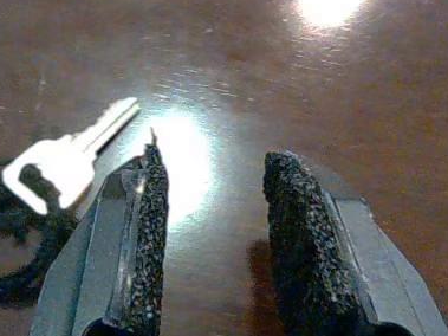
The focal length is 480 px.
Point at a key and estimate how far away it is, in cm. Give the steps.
Pixel: (64, 159)
Edge pixels: (22, 200), (136, 102)
Span in the image = √((136 − 22)² + (200 − 102)²) = 150 px
Actual span ≈ 5.0 cm
Depth = focal length × actual span / span in the image = 480 × 5.0 / 150 = 16.0 cm
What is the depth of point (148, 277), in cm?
7.3
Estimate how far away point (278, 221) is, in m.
0.10
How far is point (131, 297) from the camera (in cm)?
6.9
